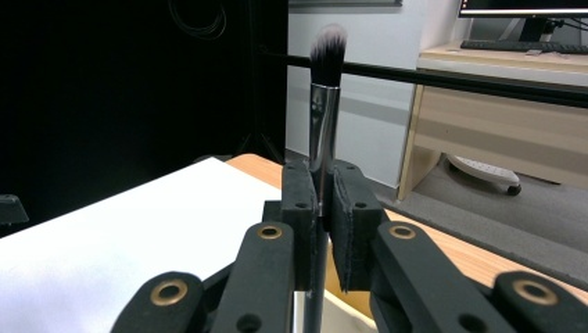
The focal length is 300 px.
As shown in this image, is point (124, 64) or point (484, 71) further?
point (124, 64)

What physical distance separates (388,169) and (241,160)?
3.476 ft

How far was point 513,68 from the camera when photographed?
1.02 m

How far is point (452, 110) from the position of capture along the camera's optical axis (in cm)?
126.1

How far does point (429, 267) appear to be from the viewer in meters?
0.06

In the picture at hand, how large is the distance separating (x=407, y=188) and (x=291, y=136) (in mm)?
758

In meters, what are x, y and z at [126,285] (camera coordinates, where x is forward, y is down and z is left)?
(0.342, 0.136, 0.190)

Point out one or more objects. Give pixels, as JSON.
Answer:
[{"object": "makeup brush", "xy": [322, 110]}]

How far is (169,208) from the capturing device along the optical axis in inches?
18.65

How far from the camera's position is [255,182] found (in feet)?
1.79

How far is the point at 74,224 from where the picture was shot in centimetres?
44.0

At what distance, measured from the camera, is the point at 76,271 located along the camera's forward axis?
36.1 centimetres

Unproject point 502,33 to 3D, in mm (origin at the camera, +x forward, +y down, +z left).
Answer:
(1614, -713, -1130)

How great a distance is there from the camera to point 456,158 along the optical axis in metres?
1.75

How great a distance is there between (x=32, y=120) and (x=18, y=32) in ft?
0.95

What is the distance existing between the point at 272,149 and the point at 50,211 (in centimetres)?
104.1

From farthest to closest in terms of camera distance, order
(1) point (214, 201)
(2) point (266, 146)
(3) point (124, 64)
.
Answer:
(2) point (266, 146)
(3) point (124, 64)
(1) point (214, 201)

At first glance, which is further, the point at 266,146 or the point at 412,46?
the point at 266,146
